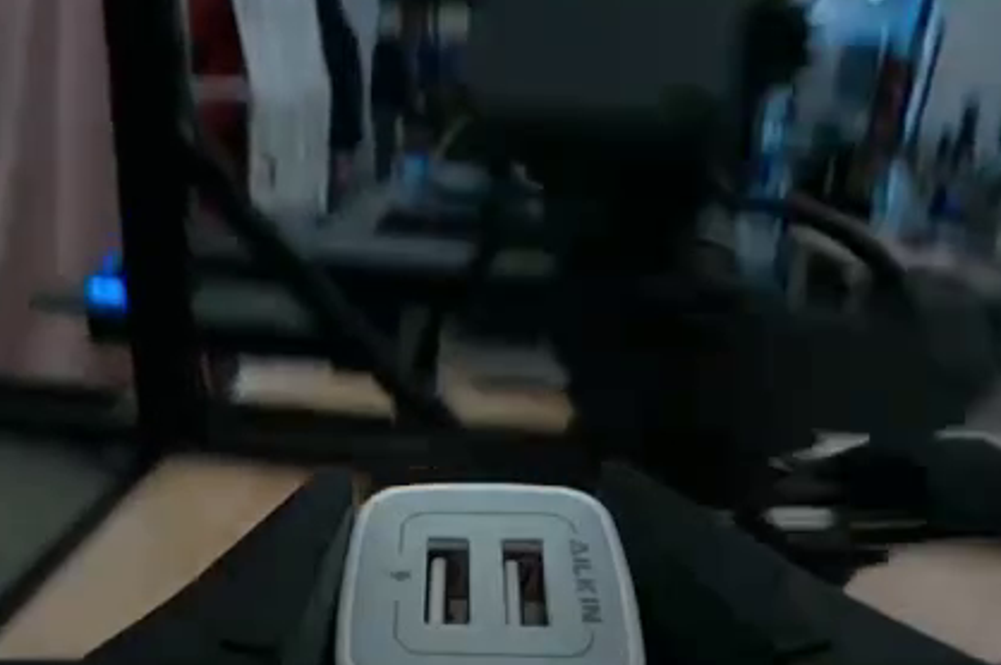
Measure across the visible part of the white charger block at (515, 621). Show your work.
Physical size ≈ 2.9 cm
Edge pixels: (340, 628), (639, 617)
Apparent size = sqrt((639 - 340)^2 + (628 - 617)^2) = 299 px
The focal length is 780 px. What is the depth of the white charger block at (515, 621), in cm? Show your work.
Distance = focal length * physical size / apparent size = 780 * 2.9 / 299 = 7.6 cm
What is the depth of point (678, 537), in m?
0.08
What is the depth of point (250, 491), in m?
0.51
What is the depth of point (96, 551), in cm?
44.3
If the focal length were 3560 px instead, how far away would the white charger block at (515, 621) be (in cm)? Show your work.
Distance = focal length * physical size / apparent size = 3560 * 2.9 / 299 = 34.5 cm
